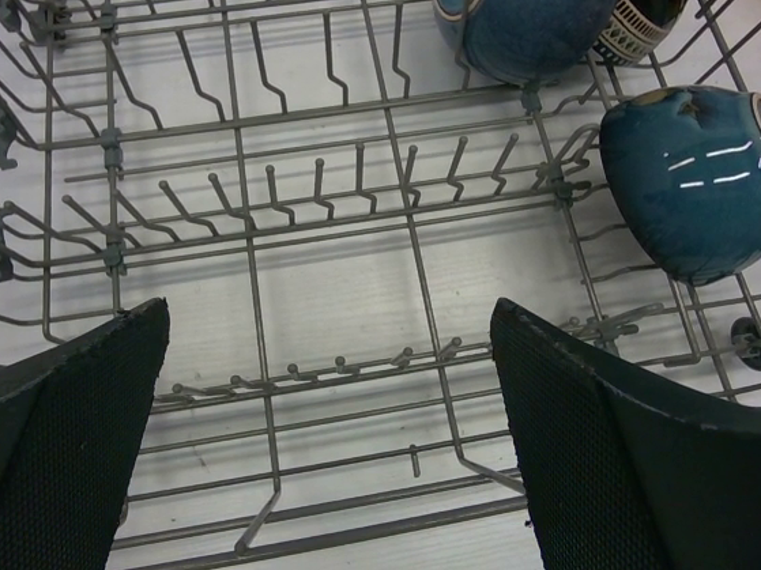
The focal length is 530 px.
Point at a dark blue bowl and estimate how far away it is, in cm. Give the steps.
Pixel: (690, 155)
Opposite edges: (690, 87), (690, 283)
Apparent size = 283 - 87 = 196 px
Physical size ≈ 10.8 cm
Distance from the camera = focal length * physical size / apparent size = 530 * 10.8 / 196 = 29.2 cm
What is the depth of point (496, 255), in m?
0.381
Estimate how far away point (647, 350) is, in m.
0.367
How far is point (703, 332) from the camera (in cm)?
36.3
